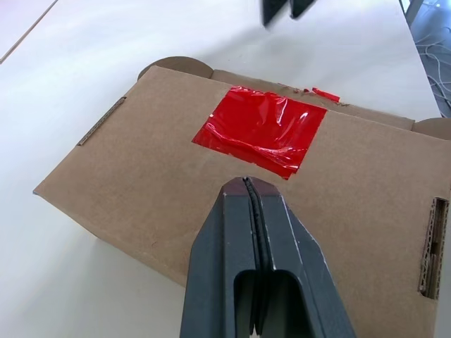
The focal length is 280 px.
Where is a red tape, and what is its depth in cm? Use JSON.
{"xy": [266, 129], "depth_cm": 12.3}
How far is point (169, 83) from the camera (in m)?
0.148
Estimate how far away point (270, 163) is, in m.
0.113
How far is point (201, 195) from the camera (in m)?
0.108
